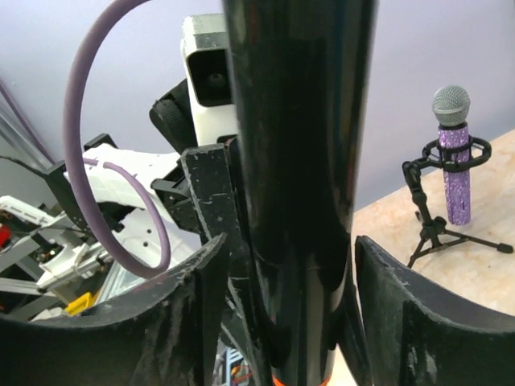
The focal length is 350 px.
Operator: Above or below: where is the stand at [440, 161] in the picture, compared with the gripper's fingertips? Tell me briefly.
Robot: In the picture, the stand at [440, 161] is above the gripper's fingertips.
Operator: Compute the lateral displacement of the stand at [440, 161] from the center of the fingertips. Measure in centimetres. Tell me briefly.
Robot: 21.2 cm right, approximately.
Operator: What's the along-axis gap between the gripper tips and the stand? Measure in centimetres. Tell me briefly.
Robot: Roughly 29.4 cm ahead of the tips.
